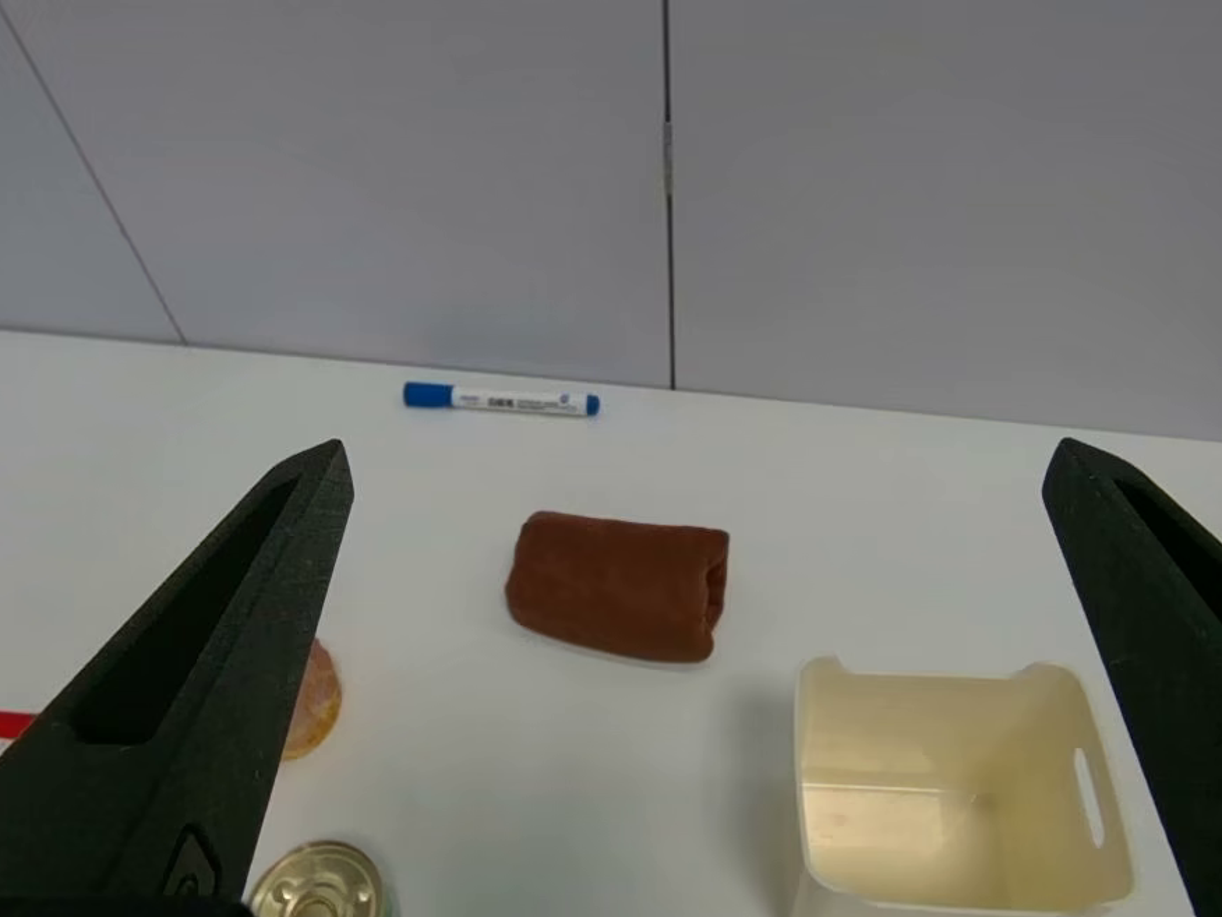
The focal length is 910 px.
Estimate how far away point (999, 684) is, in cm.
38.2
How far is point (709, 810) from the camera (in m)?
0.467
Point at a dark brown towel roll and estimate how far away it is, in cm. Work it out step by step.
Location: (618, 584)
Edges: (608, 651), (622, 521)
Apparent size = √((622 − 608)² + (651 − 521)²) = 131 px
Physical size ≈ 7.4 cm
Depth = focal length × physical size / apparent size = 910 × 7.4 / 131 = 51.4 cm
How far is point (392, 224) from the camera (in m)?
0.602
